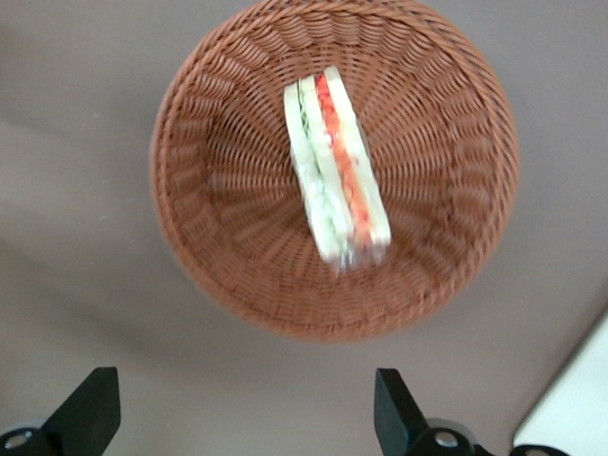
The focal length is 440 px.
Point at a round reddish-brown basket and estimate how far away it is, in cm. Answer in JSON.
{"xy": [214, 242], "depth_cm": 41.0}
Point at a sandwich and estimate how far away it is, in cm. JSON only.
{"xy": [335, 174], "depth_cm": 30.6}
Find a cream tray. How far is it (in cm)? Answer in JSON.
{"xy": [595, 410], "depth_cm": 47.0}
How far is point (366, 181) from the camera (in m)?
0.302
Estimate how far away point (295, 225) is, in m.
0.415
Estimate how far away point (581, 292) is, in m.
0.425
